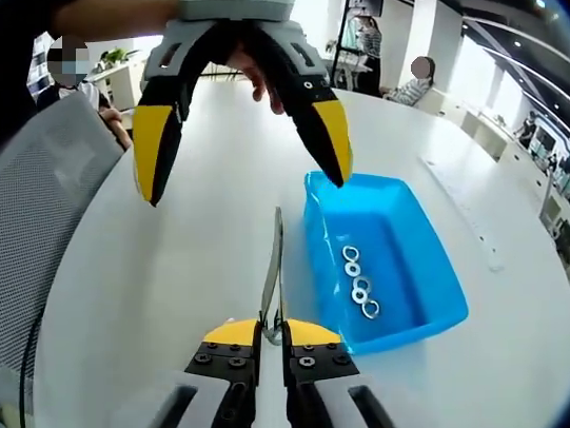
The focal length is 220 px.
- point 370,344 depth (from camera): 0.107 m
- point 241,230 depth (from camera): 0.223 m
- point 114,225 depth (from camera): 0.204 m
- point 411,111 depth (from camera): 0.707 m
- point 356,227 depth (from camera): 0.240 m
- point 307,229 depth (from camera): 0.219 m
